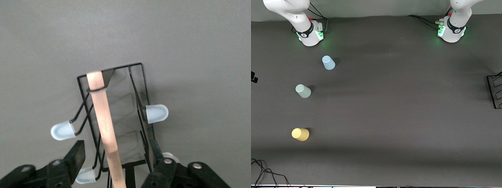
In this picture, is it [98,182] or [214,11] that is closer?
[214,11]

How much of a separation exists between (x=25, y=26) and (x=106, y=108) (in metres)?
0.259

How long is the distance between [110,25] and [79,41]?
0.066 meters

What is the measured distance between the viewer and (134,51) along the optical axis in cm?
29.6

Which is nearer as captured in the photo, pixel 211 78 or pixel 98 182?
pixel 211 78

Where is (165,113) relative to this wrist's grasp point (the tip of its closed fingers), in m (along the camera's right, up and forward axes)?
(0.052, 0.043, 0.004)

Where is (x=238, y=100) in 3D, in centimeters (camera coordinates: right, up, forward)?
(24.3, -1.1, 32.8)

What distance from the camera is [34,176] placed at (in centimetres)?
10.4

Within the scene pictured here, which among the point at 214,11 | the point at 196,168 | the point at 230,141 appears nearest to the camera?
the point at 196,168

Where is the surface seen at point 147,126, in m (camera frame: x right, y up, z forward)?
(0.046, -0.068, 0.333)

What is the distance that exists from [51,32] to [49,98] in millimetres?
129

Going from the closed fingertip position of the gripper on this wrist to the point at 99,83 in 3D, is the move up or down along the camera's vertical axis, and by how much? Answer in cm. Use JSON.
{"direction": "up", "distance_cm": 7.3}

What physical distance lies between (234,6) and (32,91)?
0.426 meters

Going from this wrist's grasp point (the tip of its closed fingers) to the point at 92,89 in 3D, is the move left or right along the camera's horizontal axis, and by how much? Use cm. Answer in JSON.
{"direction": "left", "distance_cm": 2.0}

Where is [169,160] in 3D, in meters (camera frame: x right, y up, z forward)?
(0.032, -0.048, 0.113)

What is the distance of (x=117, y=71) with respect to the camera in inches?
11.95

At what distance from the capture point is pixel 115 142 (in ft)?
0.493

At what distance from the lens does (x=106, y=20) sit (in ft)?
0.924

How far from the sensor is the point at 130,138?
1.107 feet

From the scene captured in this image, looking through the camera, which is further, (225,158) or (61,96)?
(225,158)

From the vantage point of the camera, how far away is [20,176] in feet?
0.320

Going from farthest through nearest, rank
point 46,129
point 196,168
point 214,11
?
point 46,129 → point 214,11 → point 196,168

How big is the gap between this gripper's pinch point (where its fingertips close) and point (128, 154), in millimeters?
196

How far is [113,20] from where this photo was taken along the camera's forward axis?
0.926 feet

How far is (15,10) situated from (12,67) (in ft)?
0.339

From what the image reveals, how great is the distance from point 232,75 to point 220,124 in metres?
0.111

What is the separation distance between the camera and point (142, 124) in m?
0.331
